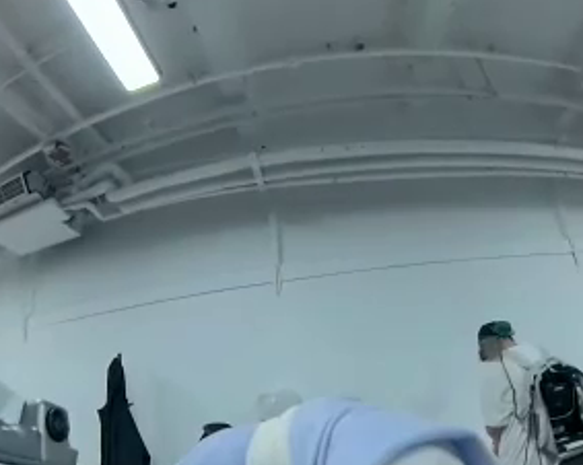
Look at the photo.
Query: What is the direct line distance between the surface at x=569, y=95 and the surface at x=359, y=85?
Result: Around 1.84 m
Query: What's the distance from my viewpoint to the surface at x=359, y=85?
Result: Around 2.50 m
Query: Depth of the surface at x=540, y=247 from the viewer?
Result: Around 1.96 m
